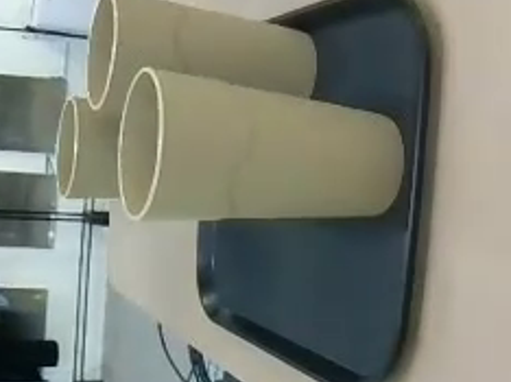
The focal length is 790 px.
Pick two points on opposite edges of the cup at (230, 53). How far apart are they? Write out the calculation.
Real span ≈ 16.8 cm
Edges: (88, 53), (315, 53)
Span in pixels = 315 - 88 = 227 px
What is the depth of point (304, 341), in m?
0.57
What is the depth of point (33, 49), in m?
4.18
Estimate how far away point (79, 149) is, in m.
0.61
